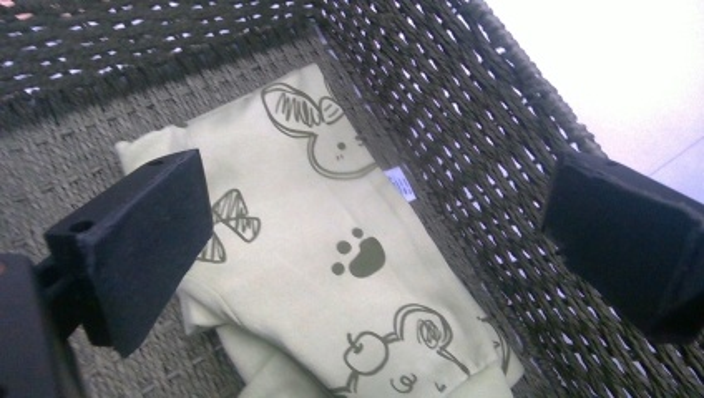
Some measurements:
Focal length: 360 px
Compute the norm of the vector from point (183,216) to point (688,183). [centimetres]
40.0 cm
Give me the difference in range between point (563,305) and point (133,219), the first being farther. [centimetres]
12.0 cm
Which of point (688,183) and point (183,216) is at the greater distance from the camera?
point (688,183)
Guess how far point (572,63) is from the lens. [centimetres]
32.8 cm
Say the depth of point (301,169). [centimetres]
21.4 cm
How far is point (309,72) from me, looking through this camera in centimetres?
23.1 cm
